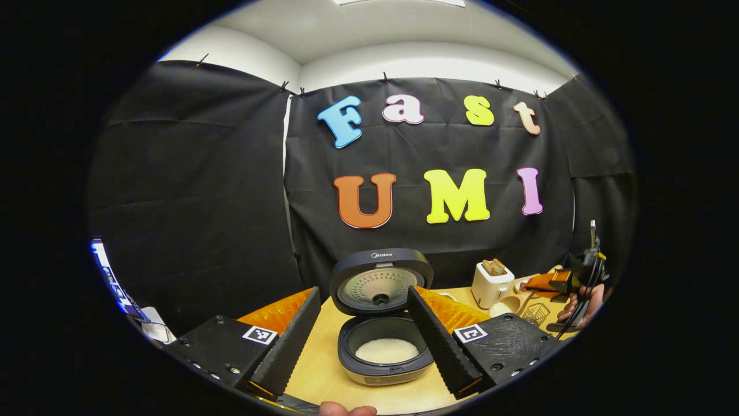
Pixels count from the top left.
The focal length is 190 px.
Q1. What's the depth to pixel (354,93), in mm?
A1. 879mm

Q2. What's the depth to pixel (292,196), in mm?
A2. 945mm

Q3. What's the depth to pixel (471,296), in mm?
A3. 616mm

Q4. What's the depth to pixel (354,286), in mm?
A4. 353mm

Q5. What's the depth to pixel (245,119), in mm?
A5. 660mm

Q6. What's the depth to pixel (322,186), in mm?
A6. 936mm

